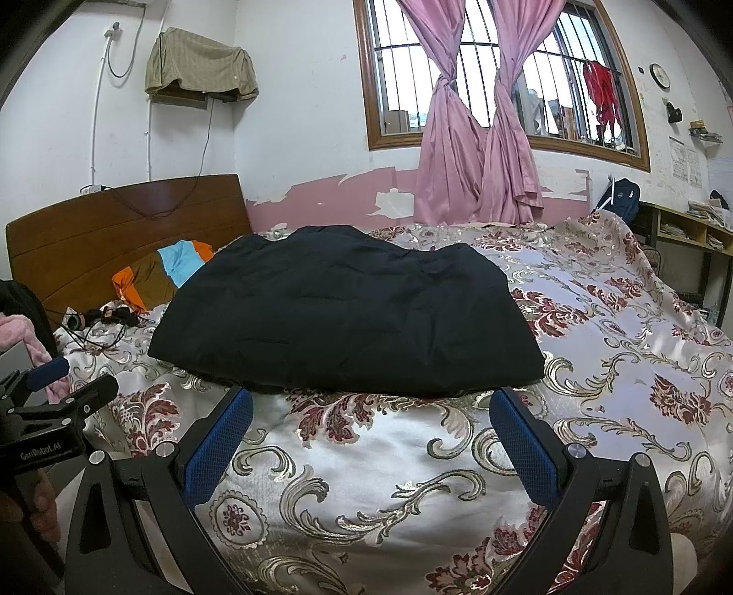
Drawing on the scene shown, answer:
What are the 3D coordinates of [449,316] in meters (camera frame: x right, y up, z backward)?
(0.092, -0.007, -0.310)

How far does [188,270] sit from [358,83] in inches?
53.16

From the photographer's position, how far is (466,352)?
0.907 ft

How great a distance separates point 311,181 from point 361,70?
769 mm

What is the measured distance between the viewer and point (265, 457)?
0.823 ft

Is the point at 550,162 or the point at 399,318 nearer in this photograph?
the point at 399,318

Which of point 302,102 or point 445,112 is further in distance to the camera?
point 302,102

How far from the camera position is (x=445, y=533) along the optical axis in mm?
158

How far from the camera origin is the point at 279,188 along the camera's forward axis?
1635mm

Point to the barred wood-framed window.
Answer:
[481, 63]

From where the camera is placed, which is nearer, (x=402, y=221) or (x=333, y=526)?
(x=333, y=526)

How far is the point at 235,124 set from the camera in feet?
4.99

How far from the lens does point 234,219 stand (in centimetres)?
158.0

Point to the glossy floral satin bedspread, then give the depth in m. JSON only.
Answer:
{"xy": [366, 466], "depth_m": 0.224}

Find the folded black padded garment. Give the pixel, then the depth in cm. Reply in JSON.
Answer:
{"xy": [344, 311], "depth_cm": 31.5}

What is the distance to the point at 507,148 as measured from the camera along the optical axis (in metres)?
1.14

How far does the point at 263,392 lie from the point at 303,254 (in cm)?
20.0

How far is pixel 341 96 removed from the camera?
1.30 meters

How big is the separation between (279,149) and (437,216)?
1065 mm

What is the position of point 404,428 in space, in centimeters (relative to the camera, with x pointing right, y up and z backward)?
(3.4, -11.1, -25.0)
